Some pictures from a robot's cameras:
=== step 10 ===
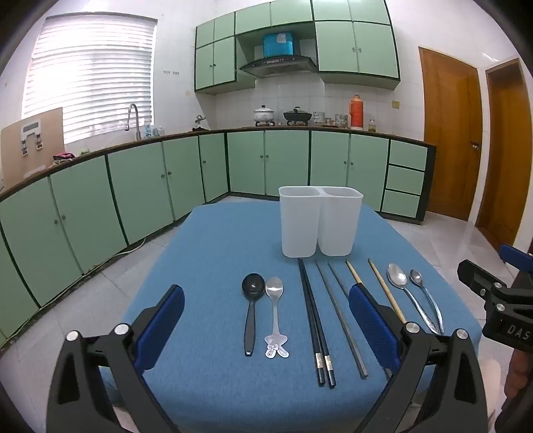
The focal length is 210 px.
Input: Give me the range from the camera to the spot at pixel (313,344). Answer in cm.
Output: 21.5 cm
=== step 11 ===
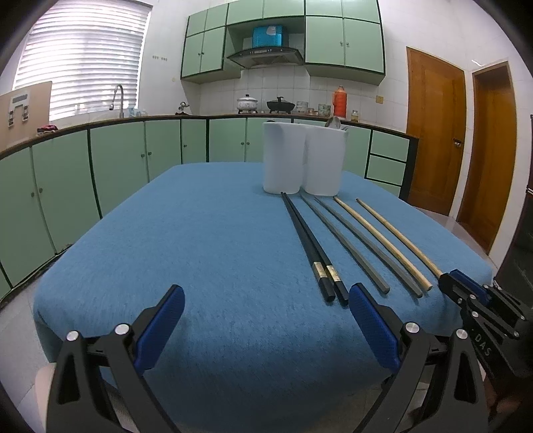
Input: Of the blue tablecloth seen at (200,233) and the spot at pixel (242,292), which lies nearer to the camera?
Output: the spot at pixel (242,292)
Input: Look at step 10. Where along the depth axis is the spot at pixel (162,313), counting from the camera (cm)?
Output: 8.0 cm
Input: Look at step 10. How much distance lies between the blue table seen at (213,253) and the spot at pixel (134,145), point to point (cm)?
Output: 127.3 cm
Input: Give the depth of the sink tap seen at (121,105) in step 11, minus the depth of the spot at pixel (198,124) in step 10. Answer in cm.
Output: -96.3 cm
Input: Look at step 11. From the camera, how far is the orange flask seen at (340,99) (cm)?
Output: 150.2 cm
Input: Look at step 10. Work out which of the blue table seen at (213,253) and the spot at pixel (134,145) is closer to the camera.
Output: the blue table seen at (213,253)
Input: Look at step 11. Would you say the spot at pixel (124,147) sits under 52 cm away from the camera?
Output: no
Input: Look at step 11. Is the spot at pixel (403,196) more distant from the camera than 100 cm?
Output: yes
